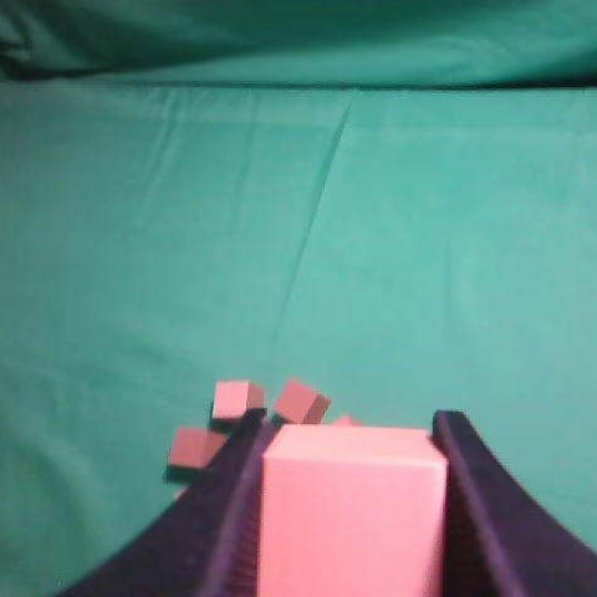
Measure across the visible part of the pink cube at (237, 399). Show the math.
Real size ≈ 4.2 cm
Endpoints: (214, 399), (264, 399)
Apparent size = 264 − 214 = 50 px
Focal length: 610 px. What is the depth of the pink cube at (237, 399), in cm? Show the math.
Distance from the camera = focal length × real size ÷ apparent size = 610 × 4.2 ÷ 50 = 51.2 cm
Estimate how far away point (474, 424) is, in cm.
46.4
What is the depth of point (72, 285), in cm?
67.8
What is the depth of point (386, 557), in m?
0.096
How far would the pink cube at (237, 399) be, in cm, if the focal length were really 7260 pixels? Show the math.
Distance from the camera = focal length × real size ÷ apparent size = 7260 × 4.2 ÷ 50 = 609.8 cm
